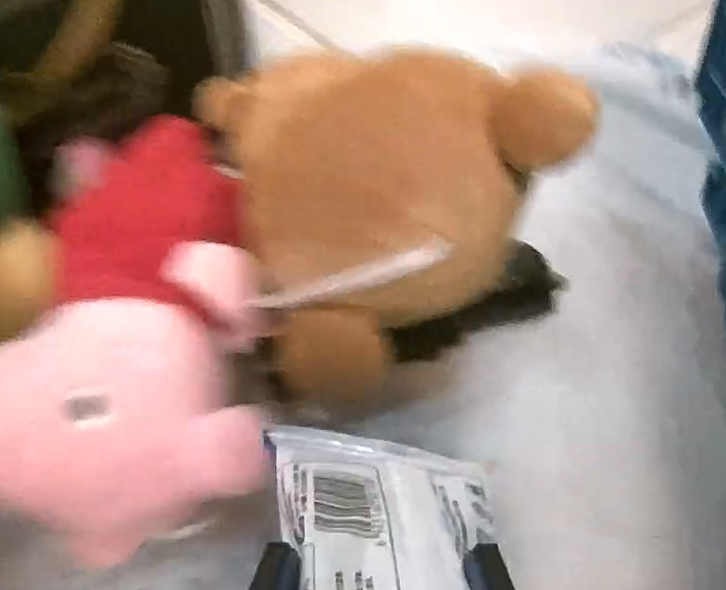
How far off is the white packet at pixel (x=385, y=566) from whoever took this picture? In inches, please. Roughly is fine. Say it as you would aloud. Four inches.
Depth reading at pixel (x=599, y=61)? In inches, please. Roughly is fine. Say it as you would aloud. Seventeen inches.
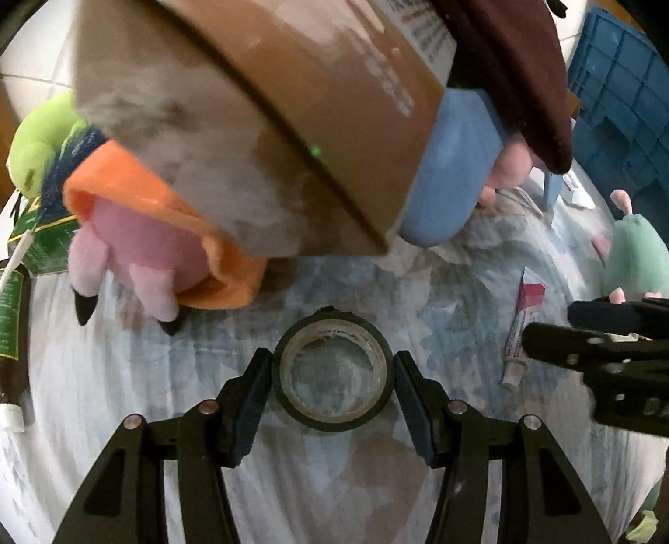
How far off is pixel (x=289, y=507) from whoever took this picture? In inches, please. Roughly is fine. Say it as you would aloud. Three inches.
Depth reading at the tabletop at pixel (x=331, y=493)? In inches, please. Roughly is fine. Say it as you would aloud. Three inches.
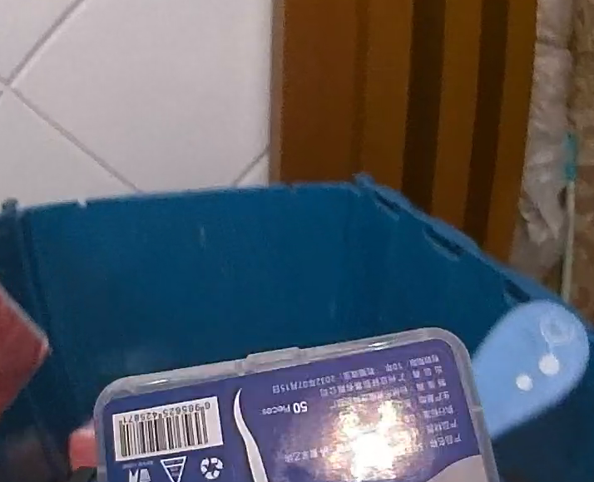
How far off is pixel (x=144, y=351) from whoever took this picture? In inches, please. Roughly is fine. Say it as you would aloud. Twenty-two inches.
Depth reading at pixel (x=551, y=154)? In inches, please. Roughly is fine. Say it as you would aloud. Thirty-seven inches.
